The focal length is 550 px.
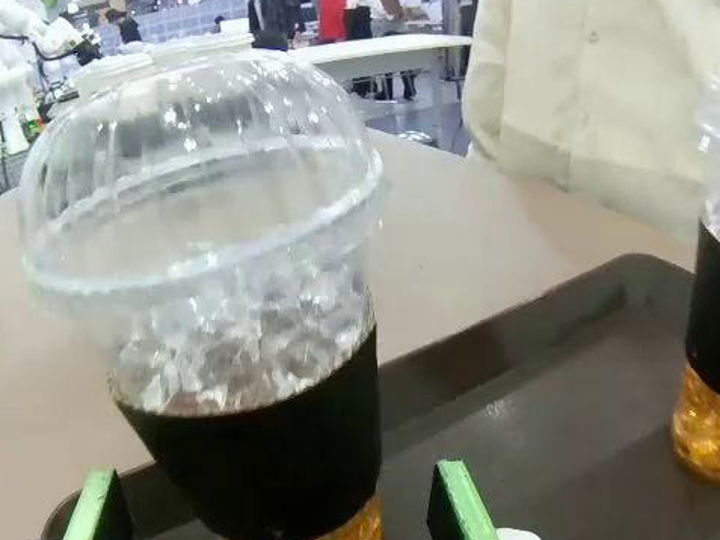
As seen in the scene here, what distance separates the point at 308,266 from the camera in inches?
4.36

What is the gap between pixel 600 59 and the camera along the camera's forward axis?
46.8cm

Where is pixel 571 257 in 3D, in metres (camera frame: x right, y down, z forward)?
(0.161, -0.011, 0.397)

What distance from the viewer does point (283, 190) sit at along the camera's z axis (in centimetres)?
10.7

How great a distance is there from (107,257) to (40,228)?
18 mm

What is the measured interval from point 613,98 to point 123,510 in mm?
519

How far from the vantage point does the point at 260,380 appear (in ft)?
0.378

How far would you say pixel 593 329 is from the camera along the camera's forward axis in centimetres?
31.0

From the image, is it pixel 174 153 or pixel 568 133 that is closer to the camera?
pixel 174 153

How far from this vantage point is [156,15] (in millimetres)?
5680

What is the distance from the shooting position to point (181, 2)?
5668 mm

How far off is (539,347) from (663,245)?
0.634 feet

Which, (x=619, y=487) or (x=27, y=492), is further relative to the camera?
(x=27, y=492)

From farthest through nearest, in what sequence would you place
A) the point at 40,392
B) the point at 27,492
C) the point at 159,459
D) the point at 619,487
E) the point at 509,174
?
the point at 509,174, the point at 40,392, the point at 27,492, the point at 619,487, the point at 159,459

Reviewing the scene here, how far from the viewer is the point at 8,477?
9.58 inches

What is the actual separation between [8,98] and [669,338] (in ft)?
8.310

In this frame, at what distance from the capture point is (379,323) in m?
0.346

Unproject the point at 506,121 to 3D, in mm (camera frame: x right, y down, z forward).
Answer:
(165, -169, 589)

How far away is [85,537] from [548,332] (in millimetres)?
266

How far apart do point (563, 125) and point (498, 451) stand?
0.399 metres

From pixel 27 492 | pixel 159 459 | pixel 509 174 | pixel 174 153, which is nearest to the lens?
pixel 174 153

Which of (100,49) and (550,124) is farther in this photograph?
(100,49)

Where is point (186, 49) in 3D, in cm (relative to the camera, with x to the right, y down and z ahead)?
(-23.7, -31.1, 69.4)
